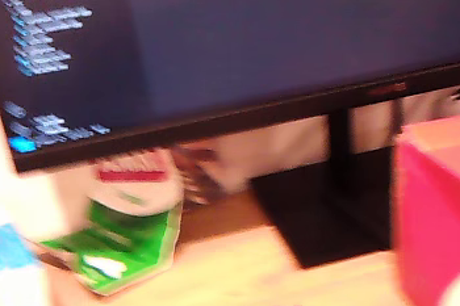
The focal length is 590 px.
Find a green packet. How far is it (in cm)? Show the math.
Pixel: (118, 251)
Endpoints: (42, 246), (173, 250)
Apparent size = √((173 − 42)² + (250 − 246)²) = 131 px
True size ≈ 11.9 cm
Depth = focal length × true size ÷ apparent size = 590 × 11.9 ÷ 131 = 53.6 cm
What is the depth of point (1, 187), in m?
0.53
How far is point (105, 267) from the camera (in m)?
0.48
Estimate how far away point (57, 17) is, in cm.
38.5
